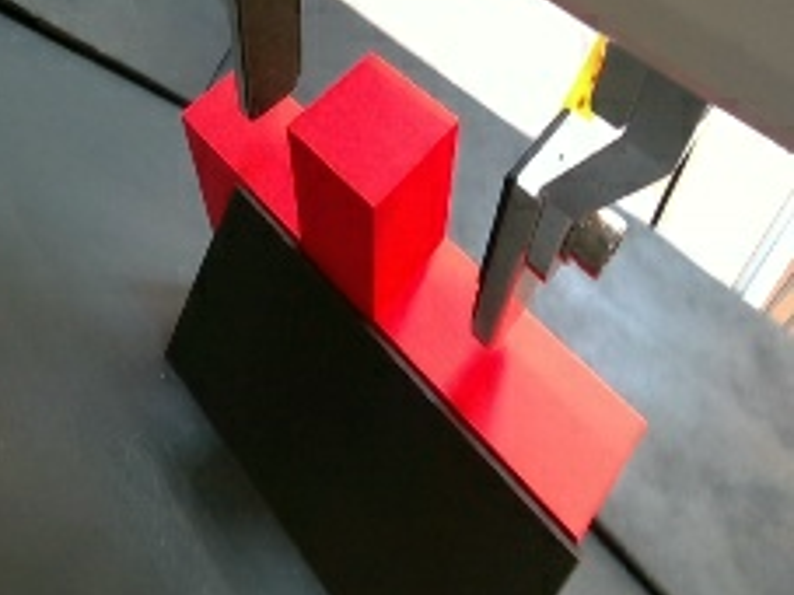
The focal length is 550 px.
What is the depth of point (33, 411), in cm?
12.6
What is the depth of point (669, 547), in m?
0.310
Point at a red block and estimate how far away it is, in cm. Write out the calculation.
Pixel: (376, 155)
Opposite edges: (305, 111), (438, 244)
Apparent span = √((438 − 305)² + (244 − 111)²) = 188 px
Physical span ≈ 4.6 cm
Distance = focal length × physical span / apparent span = 550 × 4.6 / 188 = 13.5 cm
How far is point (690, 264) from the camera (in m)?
0.407
